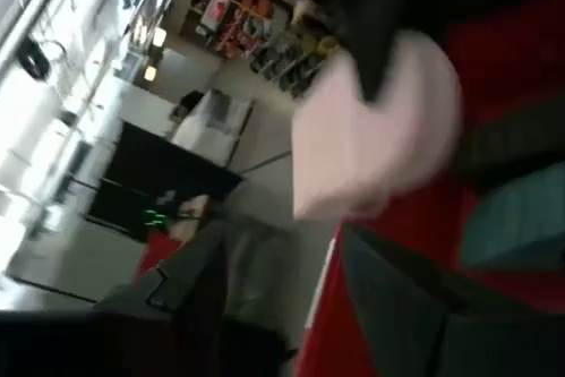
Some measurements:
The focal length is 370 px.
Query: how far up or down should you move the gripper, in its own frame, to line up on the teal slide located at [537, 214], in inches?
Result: down: 4.4
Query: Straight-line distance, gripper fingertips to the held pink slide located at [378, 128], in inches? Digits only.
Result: 3.6
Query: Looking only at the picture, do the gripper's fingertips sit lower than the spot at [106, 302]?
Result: No
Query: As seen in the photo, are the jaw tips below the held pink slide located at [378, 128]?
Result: Yes
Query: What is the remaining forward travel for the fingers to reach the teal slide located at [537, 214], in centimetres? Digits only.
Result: 24.8
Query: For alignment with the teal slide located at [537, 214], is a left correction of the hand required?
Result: No
